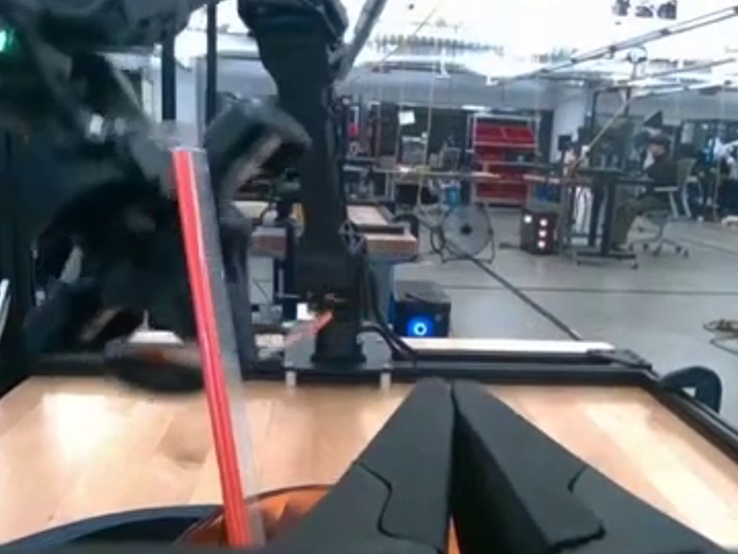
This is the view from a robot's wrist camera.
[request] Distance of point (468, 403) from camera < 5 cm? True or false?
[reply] False
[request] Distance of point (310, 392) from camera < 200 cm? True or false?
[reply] True
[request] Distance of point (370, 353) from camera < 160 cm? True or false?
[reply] True
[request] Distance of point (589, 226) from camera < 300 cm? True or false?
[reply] False
